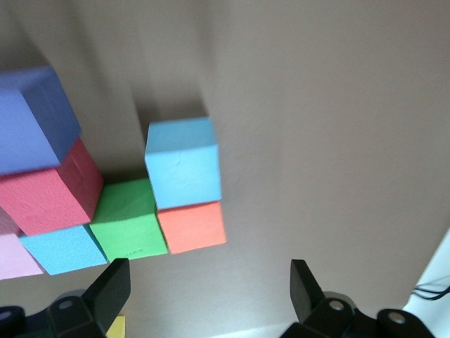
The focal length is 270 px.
Which way, up or down in the image, would the blue block at (39, 126) have to slide to end up at the pink block at (55, 198)?
=> Down
The red block at (194, 227) is fixed in place; which horizontal direction should the blue block at (39, 126) be shifted to reach it?
=> Right
quick one: does the red block at (194, 227) move right or left to get to the pink block at (55, 198)?
=> Left
If someone slid the red block at (194, 227) over to the blue block at (39, 126), would it travel up or down in the frame?
=> Up
Quick check: is the red block at (194, 227) less than 100 mm wide?
=> Yes
